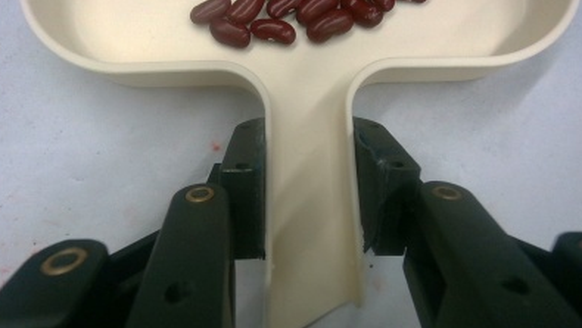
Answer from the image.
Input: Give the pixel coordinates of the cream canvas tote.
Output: Not found
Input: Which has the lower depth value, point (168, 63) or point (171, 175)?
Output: Point (168, 63)
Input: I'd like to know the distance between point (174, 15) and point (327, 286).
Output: 103 millimeters
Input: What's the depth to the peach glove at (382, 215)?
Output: Not in the image
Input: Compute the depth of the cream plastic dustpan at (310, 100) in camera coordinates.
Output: 105 millimeters
